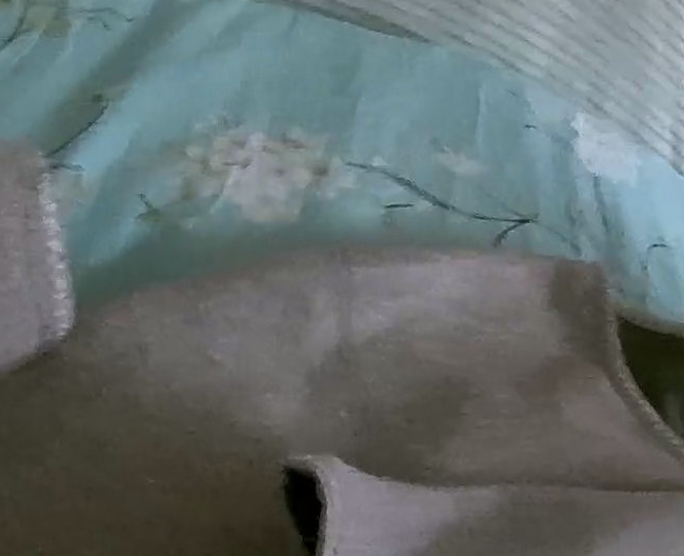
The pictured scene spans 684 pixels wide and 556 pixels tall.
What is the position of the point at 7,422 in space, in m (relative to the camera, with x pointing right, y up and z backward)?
(-0.086, -0.034, -0.148)

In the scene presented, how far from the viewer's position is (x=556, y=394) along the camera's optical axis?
219 mm

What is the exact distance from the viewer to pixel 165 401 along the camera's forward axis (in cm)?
16.8

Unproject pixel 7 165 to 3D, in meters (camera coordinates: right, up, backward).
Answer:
(-0.076, 0.029, -0.137)

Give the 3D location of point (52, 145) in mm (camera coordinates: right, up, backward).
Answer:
(-108, 54, -228)

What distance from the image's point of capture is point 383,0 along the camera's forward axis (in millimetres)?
371

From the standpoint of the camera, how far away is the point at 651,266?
0.333 m

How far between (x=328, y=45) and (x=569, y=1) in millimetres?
159

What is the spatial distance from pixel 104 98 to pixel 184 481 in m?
0.176

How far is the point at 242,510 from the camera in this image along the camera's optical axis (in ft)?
0.496

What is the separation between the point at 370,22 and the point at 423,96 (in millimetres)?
75

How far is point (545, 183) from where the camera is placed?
0.334 m

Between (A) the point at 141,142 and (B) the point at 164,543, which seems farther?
(A) the point at 141,142

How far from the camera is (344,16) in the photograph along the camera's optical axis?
377 millimetres

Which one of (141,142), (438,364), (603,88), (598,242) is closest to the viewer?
(438,364)

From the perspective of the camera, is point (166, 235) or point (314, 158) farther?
point (314, 158)

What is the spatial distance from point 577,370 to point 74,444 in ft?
0.586

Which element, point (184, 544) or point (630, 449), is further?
point (630, 449)

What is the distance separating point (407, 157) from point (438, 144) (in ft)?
0.084

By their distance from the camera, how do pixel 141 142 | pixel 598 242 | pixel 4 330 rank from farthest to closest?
pixel 598 242 → pixel 141 142 → pixel 4 330

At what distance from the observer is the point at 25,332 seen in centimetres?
14.2

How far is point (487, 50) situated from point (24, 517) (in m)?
0.367

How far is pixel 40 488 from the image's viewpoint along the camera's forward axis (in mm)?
138
